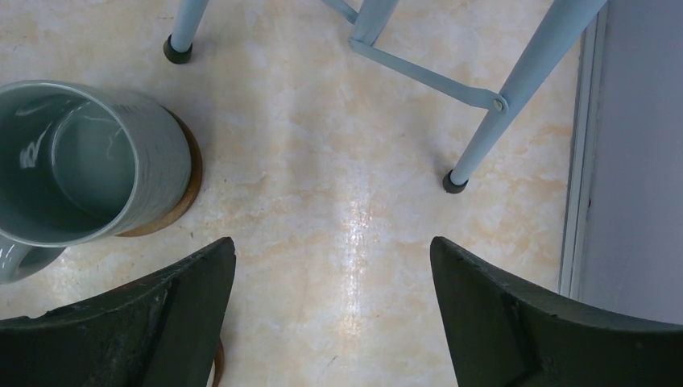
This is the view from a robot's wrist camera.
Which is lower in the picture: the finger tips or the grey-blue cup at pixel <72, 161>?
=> The finger tips.
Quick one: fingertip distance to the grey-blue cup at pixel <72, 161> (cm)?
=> Roughly 22.8 centimetres.
